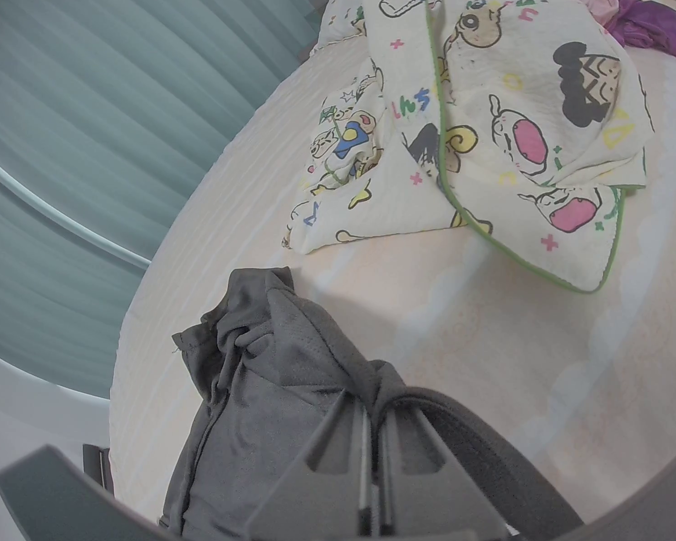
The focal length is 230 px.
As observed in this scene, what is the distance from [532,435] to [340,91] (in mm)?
417

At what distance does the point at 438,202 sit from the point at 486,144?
41 millimetres

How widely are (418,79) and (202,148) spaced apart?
52.78 inches

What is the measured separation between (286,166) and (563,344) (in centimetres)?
35.4

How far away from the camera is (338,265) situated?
17.0 cm

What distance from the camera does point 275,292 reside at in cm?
14.7

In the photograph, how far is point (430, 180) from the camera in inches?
4.75

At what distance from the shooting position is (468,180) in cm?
10.0

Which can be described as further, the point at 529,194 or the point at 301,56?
the point at 301,56

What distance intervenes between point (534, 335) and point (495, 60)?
0.143m

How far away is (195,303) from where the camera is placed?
0.331 m

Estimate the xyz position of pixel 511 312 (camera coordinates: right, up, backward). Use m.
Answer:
(0.079, -0.020, -0.090)

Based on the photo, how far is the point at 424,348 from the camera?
11.0 centimetres

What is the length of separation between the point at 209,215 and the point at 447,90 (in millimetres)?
526

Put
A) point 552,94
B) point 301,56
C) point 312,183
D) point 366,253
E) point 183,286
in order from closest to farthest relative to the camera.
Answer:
point 552,94
point 366,253
point 312,183
point 183,286
point 301,56

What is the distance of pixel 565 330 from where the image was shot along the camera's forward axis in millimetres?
71

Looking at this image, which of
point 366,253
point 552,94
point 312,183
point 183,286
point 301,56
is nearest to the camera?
point 552,94

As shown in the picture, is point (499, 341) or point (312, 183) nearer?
point (499, 341)

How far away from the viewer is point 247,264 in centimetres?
26.4

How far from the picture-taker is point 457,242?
0.393 feet

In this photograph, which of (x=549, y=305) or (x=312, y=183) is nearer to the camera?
(x=549, y=305)

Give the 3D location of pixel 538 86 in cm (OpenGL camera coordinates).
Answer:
(9.9, 9.4, -7.2)

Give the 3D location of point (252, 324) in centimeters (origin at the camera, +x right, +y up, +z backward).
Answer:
(-6.7, -4.2, -17.8)
